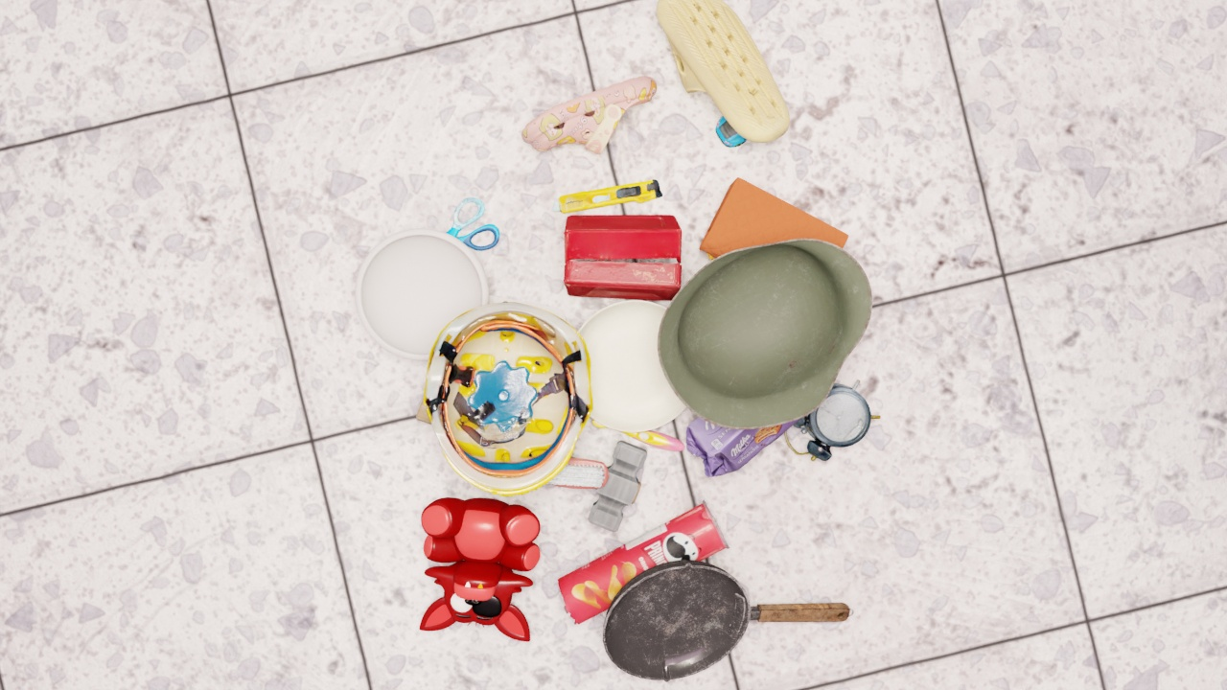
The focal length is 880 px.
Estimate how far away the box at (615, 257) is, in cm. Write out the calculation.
Opposite edges: (565, 257), (680, 257)
True size: about 15.4 cm
Apparent size = 680 - 565 = 115 px
Distance = focal length * true size / apparent size = 880 * 15.4 / 115 = 117.8 cm
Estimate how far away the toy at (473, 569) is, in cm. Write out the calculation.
Opposite edges: (481, 498), (481, 624)
True size: about 17.0 cm
Apparent size = 624 - 498 = 126 px
Distance = focal length * true size / apparent size = 880 * 17.0 / 126 = 118.7 cm
